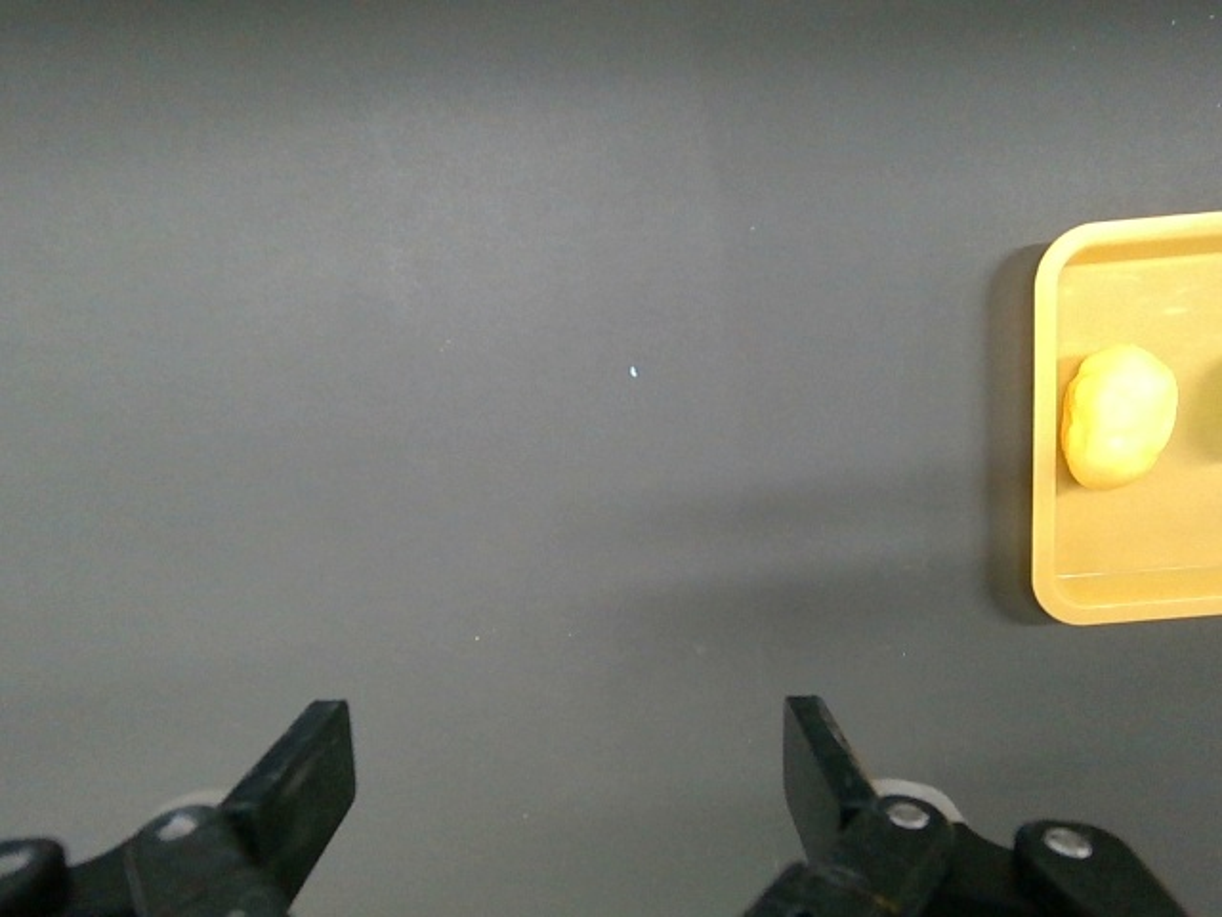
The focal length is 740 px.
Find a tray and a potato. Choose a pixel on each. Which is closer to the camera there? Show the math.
Tray: pixel (1129, 575), depth ~ 51.6 cm
Potato: pixel (1117, 415), depth ~ 45.2 cm
Comparison: 45.2 < 51.6
Answer: potato
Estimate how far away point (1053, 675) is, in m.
0.53
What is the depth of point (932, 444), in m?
0.51
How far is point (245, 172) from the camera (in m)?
0.48
